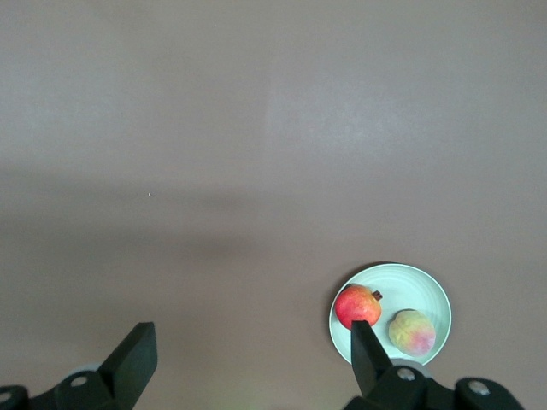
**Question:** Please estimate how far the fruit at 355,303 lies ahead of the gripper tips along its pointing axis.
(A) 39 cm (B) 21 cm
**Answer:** A

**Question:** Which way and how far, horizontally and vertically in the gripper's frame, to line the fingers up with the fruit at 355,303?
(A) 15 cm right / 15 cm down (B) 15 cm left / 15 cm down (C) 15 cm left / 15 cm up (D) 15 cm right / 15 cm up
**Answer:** A

